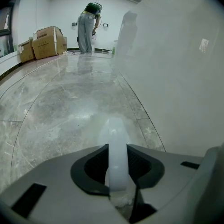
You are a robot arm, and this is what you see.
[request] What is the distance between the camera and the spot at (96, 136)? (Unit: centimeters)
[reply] About 16.4 centimeters from the camera.
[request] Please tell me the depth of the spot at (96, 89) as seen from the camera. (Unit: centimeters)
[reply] About 29.2 centimeters.
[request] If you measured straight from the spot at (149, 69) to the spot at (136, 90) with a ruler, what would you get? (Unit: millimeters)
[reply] About 118 millimeters.
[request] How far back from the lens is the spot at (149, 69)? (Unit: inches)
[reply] I'd estimate 8.6 inches.
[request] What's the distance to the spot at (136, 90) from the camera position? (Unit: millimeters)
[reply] 315 millimeters from the camera.
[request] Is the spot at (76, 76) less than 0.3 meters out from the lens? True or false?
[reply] False
